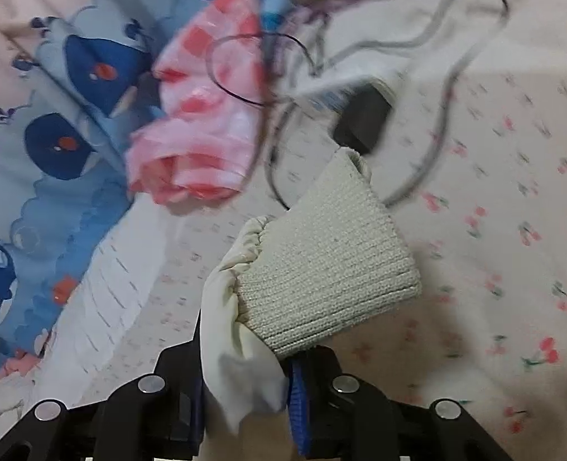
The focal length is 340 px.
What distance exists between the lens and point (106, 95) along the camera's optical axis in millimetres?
599

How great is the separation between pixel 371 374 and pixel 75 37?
2.546 feet

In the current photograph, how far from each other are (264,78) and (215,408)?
1.513 ft

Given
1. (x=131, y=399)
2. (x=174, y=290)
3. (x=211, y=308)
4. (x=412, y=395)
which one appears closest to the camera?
(x=131, y=399)

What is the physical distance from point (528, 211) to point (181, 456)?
0.211 m

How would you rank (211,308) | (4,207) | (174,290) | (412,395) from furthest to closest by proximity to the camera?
(4,207) → (174,290) → (412,395) → (211,308)

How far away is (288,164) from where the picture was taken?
415 mm

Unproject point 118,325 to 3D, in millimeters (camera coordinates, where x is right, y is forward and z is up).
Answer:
(-293, 544, -173)

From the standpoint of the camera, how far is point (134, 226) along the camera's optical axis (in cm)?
62.6

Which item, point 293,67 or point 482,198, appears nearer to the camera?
point 482,198

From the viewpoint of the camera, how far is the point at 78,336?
0.615 meters

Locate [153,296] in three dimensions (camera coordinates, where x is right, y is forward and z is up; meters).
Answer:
(-0.202, 0.501, -0.105)

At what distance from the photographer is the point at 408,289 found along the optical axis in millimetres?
82

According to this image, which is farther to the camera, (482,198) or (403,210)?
(403,210)

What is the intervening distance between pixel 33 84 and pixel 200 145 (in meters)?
0.464

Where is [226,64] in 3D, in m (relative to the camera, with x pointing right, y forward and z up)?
(-0.082, 0.479, 0.258)

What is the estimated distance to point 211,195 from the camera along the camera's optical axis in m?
0.461

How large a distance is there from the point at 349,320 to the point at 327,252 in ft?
0.066

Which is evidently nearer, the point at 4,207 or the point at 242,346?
the point at 242,346

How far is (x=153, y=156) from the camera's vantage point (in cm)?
49.8

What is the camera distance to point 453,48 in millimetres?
260

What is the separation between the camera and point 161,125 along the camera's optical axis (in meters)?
0.514

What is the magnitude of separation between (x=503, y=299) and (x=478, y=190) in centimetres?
8.1
